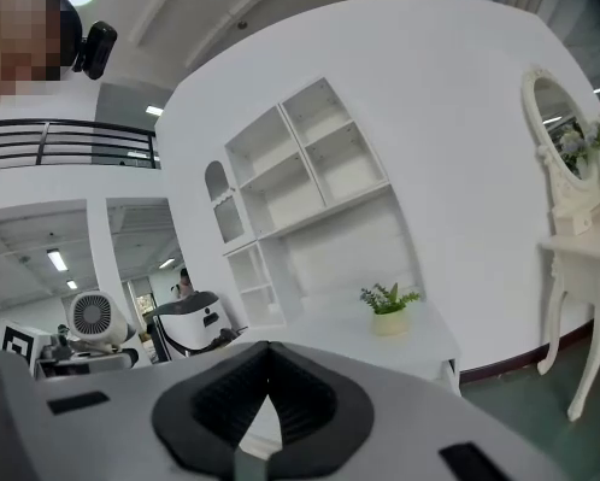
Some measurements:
In three-dimensional space, how far apart are the surface at (x=347, y=106) and the surface at (x=145, y=140)? Roughly is fine. Roughly 2.9 m
Determine whether the surface at (x=145, y=285) is positioned farther from the camera than the surface at (x=174, y=169). Yes
From the camera, how far is the surface at (x=151, y=187)? Roughly is fine. Roughly 1.8 m
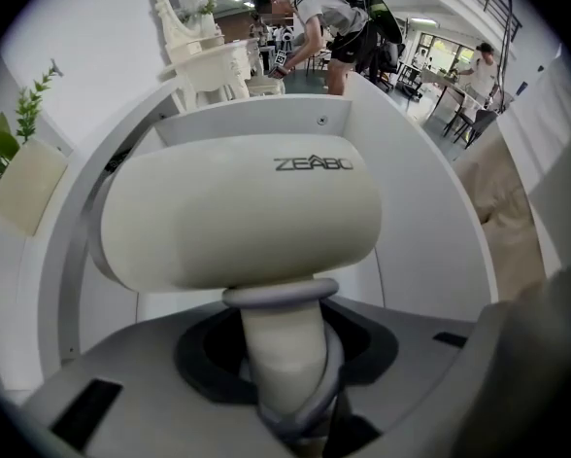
In three-dimensional space, how far apart are the surface at (x=357, y=292) and the surface at (x=392, y=168)? Roughly is fine. Roughly 0.1 m
Determine whether the surface at (x=402, y=245) is positioned farther from the camera than the surface at (x=357, y=292). No
From the camera, how far is the surface at (x=328, y=123)? Roughly is fine. Roughly 0.2 m
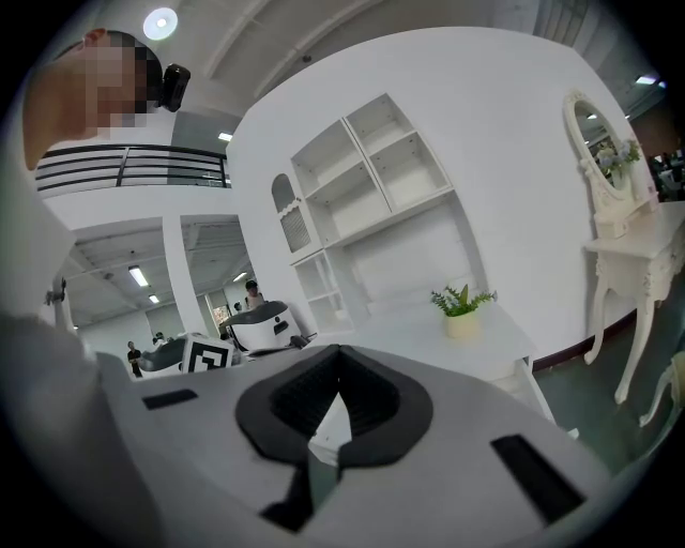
In three-dimensional space, how far apart are the surface at (x=390, y=225) and the surface at (x=203, y=171)? Roughly is fine. Roughly 2.9 m
Determine whether the surface at (x=219, y=228) is positioned farther from the camera than the surface at (x=392, y=209). Yes
From the camera, how far is the surface at (x=390, y=225)? Roughly is fine. Roughly 0.9 m
